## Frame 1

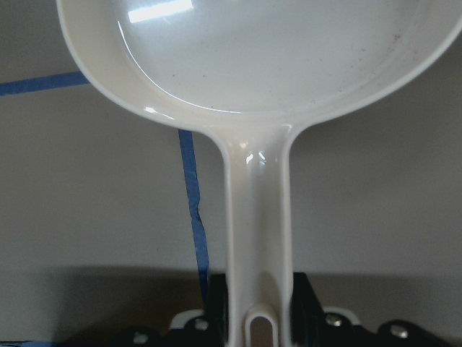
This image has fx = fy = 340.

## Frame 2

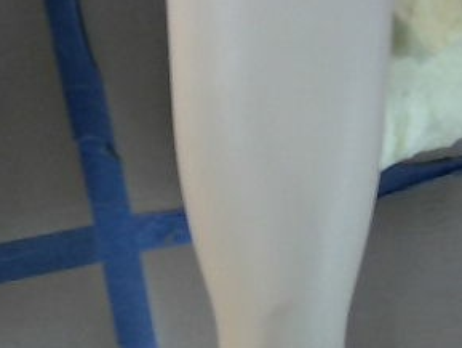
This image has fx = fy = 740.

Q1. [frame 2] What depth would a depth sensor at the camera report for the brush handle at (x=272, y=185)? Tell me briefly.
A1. Looks like 129 mm.

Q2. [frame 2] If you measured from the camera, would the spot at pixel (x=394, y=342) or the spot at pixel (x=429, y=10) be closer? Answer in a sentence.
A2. Pretty sure it's the spot at pixel (x=429, y=10).

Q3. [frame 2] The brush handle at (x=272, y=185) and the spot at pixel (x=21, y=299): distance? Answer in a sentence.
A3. I get 90 mm.

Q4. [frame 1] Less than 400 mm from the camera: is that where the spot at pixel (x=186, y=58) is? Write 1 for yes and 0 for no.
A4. 1

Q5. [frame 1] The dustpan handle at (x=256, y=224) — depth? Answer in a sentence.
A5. The camera is 161 mm from the dustpan handle at (x=256, y=224).

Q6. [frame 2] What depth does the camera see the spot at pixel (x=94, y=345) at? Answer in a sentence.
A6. It's roughly 191 mm from the lens.

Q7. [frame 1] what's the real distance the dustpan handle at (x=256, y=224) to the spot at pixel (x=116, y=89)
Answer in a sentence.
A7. My estimate is 105 mm.

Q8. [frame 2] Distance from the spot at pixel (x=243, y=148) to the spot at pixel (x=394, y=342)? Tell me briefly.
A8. ~96 mm

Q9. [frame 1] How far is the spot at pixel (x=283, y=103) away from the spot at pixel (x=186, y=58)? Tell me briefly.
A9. 72 mm or so.

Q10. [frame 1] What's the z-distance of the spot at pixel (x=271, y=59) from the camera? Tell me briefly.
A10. Somewhere near 218 mm.

